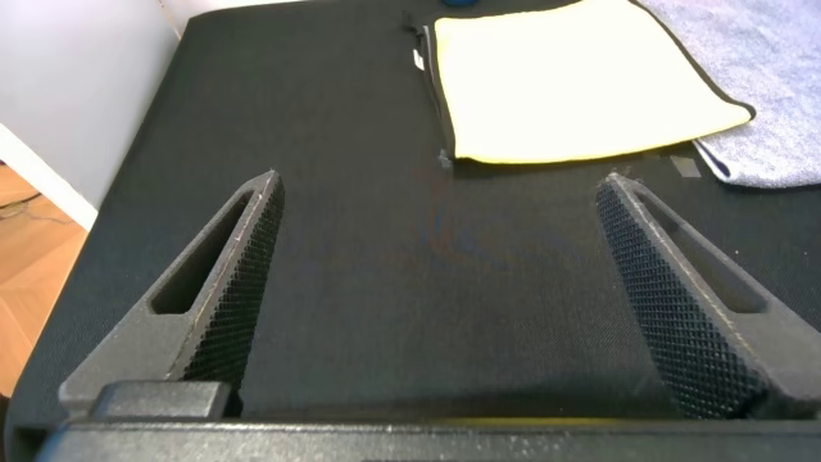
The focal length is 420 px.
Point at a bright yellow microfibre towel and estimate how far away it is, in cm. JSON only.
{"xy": [574, 85], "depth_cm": 47.4}
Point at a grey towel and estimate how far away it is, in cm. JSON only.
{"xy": [751, 39], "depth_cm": 50.8}
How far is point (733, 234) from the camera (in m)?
0.358
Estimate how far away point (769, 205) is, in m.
0.373
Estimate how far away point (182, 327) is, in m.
0.075
